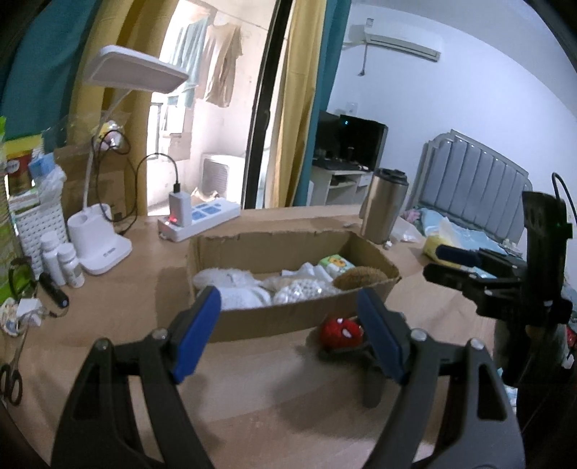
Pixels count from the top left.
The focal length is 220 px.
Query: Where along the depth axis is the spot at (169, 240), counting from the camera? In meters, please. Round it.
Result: It's 0.37 m away.
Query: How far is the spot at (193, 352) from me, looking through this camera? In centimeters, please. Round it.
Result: Maybe 8 cm.
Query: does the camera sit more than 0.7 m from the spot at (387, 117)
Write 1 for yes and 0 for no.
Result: 1
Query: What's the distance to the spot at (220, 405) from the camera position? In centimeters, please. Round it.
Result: That's 15 cm.
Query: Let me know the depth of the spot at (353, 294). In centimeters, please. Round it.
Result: That's 23 cm.
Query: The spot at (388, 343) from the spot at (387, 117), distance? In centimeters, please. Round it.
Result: Approximately 231 cm.
